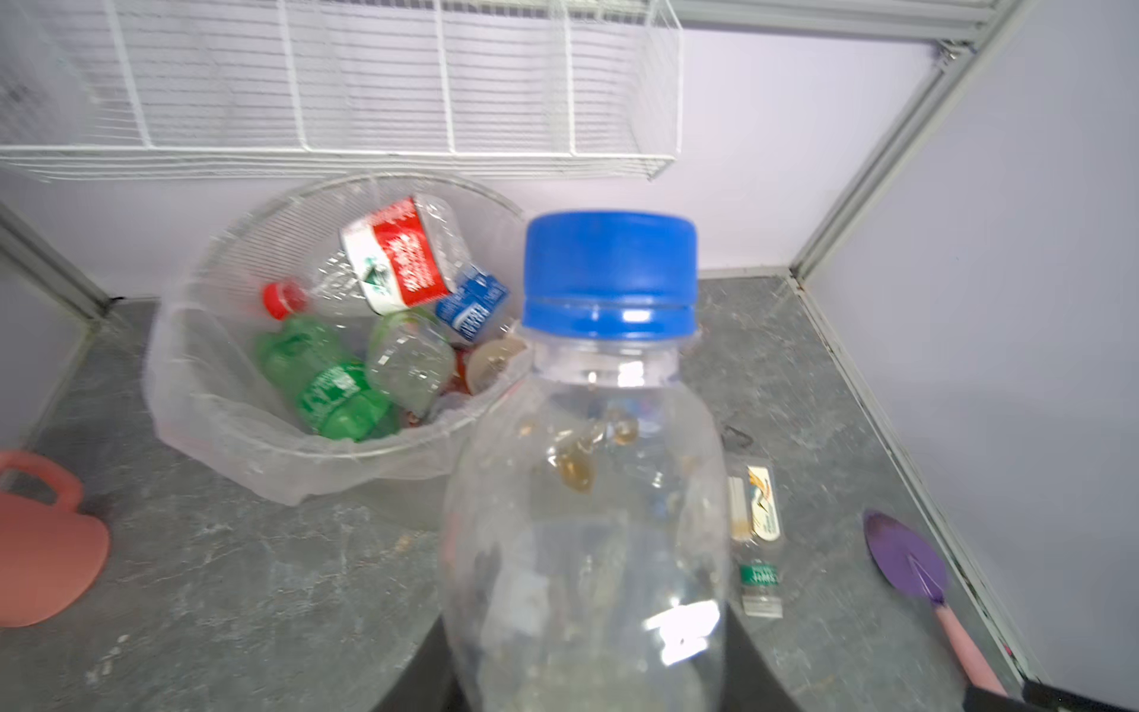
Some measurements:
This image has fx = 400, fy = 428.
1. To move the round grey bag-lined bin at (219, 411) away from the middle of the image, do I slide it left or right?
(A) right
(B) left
B
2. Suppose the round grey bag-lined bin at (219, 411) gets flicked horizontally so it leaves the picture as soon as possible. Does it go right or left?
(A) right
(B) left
B
